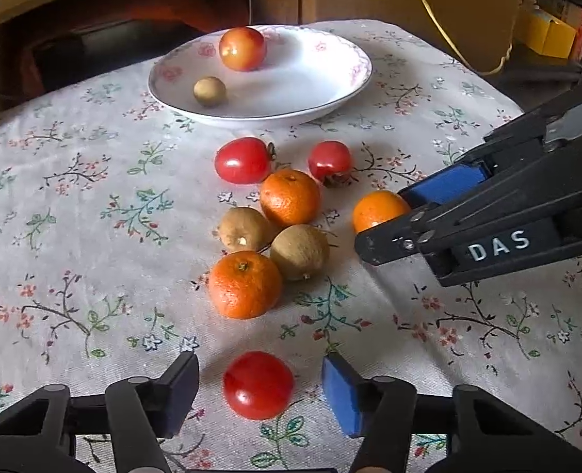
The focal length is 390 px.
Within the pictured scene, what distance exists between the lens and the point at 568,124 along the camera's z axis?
0.400 feet

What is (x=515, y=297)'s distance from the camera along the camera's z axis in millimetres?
183

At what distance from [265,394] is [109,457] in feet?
0.237

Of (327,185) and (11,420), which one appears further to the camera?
(327,185)

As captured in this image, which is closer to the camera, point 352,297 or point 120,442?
point 120,442

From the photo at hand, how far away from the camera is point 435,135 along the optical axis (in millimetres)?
274

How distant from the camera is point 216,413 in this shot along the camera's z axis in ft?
0.474

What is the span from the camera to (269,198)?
201mm

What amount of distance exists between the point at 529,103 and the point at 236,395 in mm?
1103

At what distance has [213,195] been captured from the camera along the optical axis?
232 mm

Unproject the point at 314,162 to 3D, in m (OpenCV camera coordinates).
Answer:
(0.015, -0.045, 0.228)

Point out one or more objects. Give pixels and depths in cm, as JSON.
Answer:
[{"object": "tomato", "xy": [257, 385], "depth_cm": 13.4}]

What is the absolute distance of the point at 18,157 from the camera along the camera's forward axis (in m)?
0.266

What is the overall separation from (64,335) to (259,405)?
0.106 metres

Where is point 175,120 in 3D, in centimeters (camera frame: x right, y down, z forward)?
(-9.0, -9.4, 28.9)

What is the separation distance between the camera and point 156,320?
173 millimetres

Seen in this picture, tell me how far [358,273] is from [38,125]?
1.051 feet

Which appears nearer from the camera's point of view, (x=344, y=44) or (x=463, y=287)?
(x=463, y=287)
